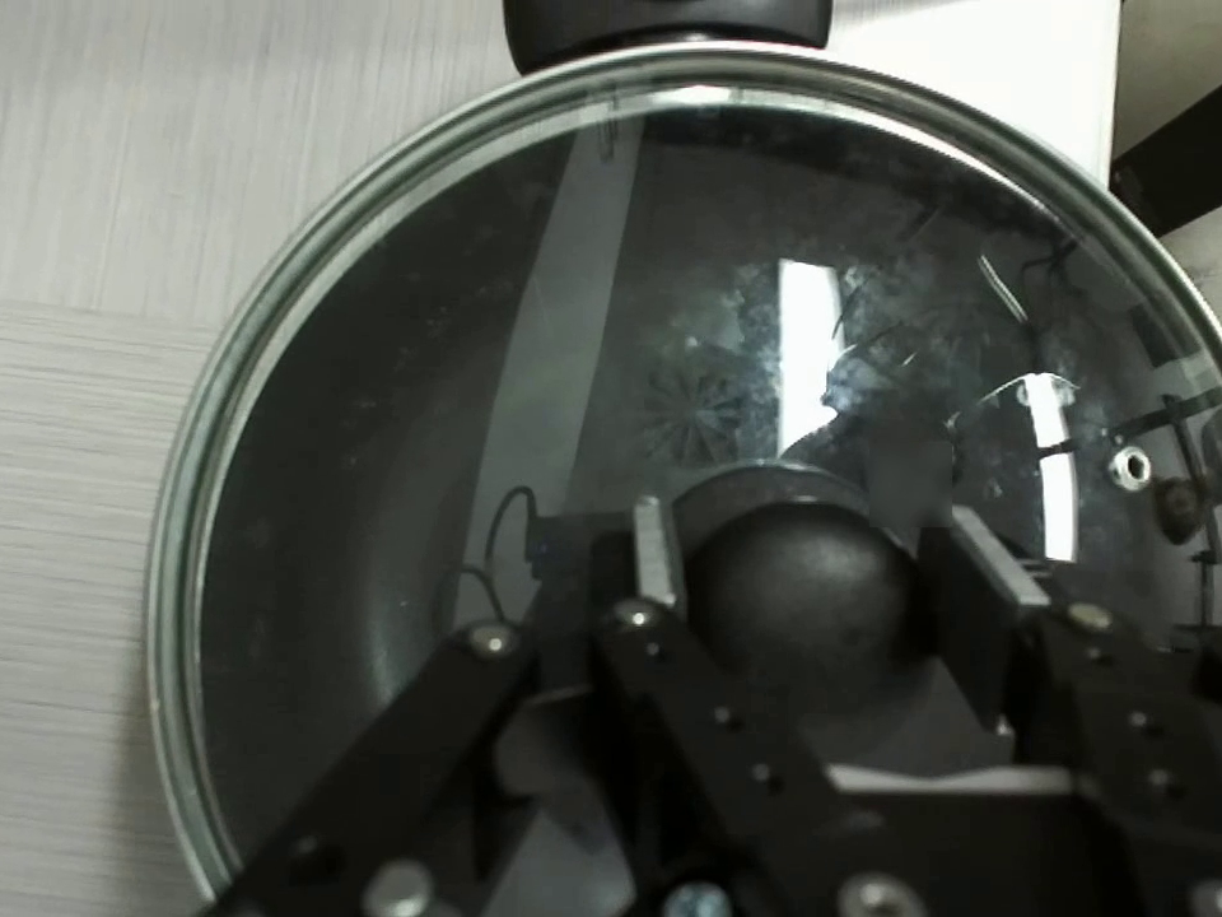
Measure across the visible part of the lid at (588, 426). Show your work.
Real size ≈ 21.8 cm
Endpoints: (160, 529), (1188, 284)
Size in pixels = √((1188 - 160)² + (529 - 284)²) = 1057 px
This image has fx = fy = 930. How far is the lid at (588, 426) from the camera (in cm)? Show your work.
Distance = focal length · real size / size in pixels = 930 · 21.8 / 1057 = 19.2 cm
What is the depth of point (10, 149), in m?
0.327
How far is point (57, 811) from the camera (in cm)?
30.9
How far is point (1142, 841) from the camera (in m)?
0.079
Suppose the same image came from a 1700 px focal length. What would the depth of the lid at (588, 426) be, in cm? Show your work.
Distance = focal length · real size / size in pixels = 1700 · 21.8 / 1057 = 35.1 cm
